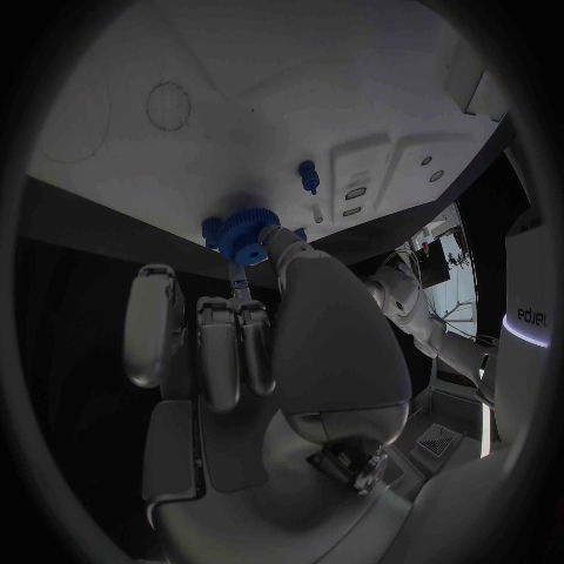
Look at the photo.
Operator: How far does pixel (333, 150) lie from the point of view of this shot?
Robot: 4.0 inches
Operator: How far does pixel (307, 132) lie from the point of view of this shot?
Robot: 3.4 inches
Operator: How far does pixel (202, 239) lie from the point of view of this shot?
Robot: 6.8 inches
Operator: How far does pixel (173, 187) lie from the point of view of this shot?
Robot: 3.7 inches
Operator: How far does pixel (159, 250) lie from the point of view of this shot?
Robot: 6.6 inches
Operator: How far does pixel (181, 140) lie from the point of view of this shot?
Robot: 2.6 inches
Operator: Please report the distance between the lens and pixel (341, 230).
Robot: 10.6 inches
